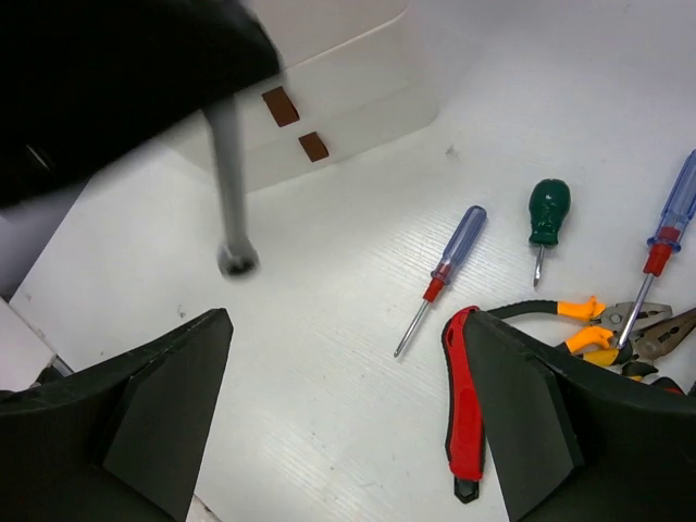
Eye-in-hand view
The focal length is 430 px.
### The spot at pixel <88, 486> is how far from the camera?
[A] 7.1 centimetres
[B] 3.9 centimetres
[A] 7.1 centimetres

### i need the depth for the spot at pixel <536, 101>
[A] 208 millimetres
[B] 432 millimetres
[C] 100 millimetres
[B] 432 millimetres

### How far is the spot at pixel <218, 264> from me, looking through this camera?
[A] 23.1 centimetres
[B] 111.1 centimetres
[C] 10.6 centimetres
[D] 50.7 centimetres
[D] 50.7 centimetres

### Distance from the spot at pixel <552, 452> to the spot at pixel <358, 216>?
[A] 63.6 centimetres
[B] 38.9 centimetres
[B] 38.9 centimetres

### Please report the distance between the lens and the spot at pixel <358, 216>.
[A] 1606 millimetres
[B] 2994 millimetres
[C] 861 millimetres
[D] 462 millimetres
[D] 462 millimetres

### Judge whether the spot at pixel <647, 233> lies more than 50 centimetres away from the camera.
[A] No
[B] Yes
[A] No

